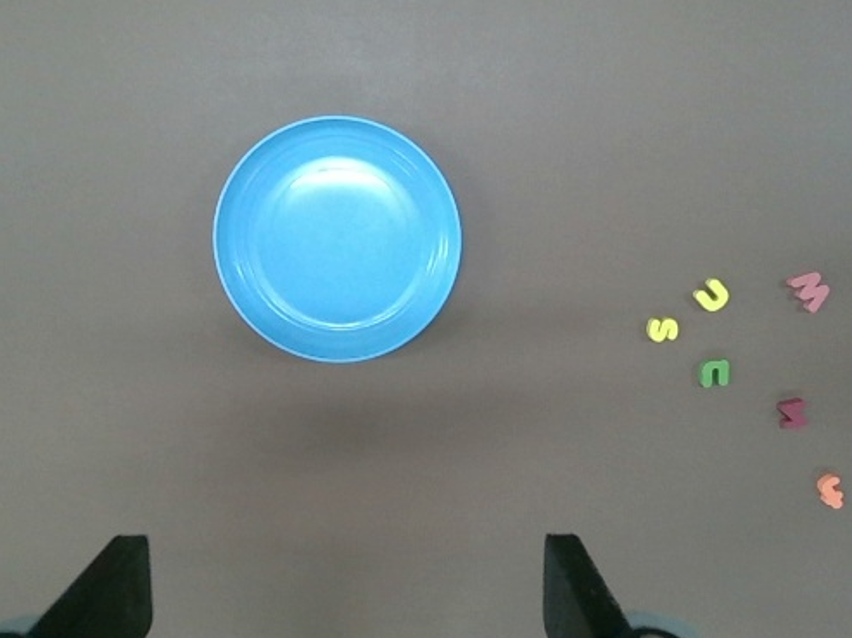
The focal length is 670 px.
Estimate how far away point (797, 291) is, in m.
0.571
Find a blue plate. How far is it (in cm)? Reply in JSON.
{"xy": [337, 230], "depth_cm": 55.4}
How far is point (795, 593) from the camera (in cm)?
62.4
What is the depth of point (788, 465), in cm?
60.1
